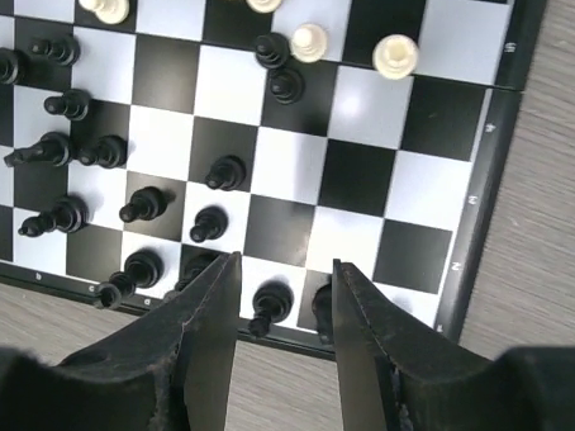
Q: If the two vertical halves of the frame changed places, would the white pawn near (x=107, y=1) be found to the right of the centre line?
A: yes
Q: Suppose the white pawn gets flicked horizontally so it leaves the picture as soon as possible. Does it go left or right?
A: left
